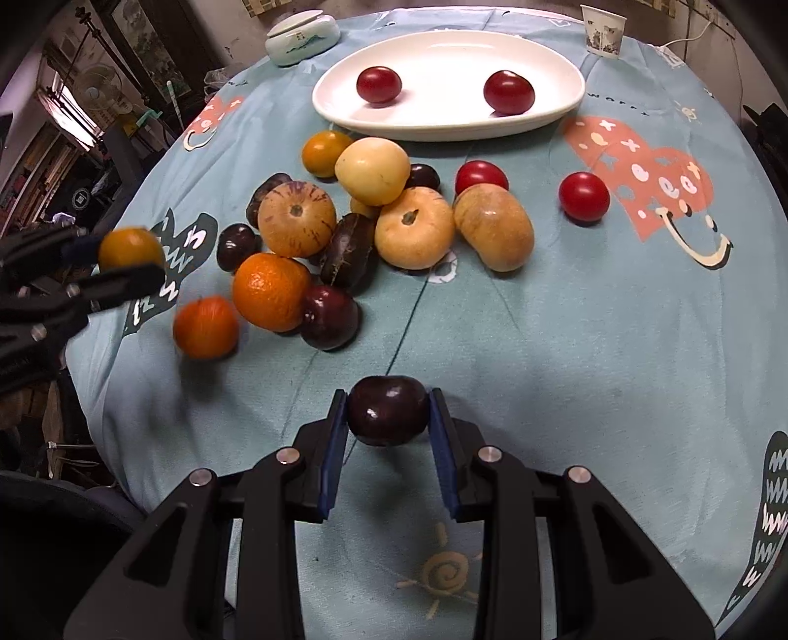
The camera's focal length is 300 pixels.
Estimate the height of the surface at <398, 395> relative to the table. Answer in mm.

36 mm.

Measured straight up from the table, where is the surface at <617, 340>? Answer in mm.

0 mm.

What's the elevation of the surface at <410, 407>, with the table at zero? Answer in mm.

35 mm.

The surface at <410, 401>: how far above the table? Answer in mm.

35 mm.

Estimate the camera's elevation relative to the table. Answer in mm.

144 mm.

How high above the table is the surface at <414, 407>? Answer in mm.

34 mm.

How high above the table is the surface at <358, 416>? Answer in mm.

37 mm.

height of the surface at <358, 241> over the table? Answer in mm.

26 mm.

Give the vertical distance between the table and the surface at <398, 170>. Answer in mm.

45 mm.

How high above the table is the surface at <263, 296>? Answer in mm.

32 mm.

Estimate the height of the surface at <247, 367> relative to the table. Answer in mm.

0 mm.

